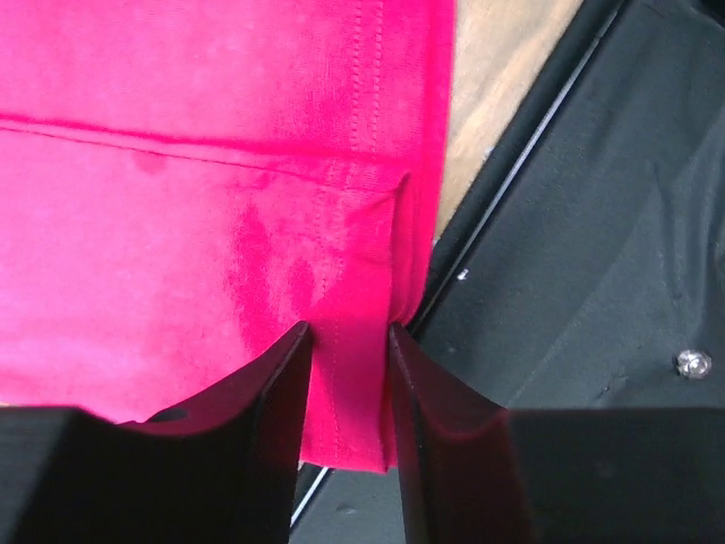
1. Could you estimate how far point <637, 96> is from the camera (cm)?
It's roughly 12.5 cm from the lens.
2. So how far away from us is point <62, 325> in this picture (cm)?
I'd say 16.4 cm.
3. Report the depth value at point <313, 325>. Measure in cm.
Point <313, 325> sits about 14.5 cm away.
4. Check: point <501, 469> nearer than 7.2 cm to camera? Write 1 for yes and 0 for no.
1
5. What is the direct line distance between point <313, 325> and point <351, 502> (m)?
The distance is about 0.076 m.
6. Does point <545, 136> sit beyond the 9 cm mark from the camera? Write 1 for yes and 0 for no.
1
